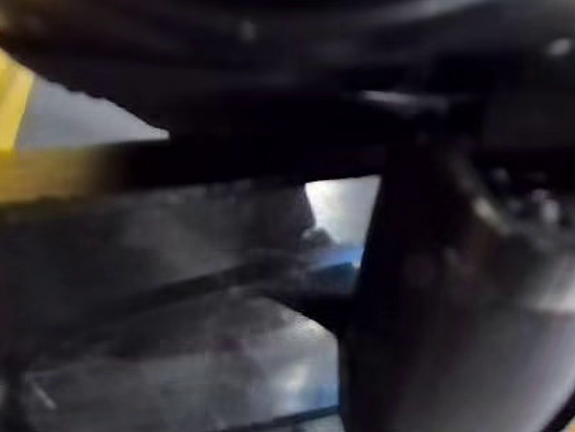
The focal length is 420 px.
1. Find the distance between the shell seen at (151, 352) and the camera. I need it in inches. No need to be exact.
3 in
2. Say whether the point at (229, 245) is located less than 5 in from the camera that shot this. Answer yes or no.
yes
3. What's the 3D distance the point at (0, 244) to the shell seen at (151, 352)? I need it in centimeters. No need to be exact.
3 cm
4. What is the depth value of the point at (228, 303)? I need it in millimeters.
81 mm
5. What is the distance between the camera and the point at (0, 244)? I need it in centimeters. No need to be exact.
6 cm
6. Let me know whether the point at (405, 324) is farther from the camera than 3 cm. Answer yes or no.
yes
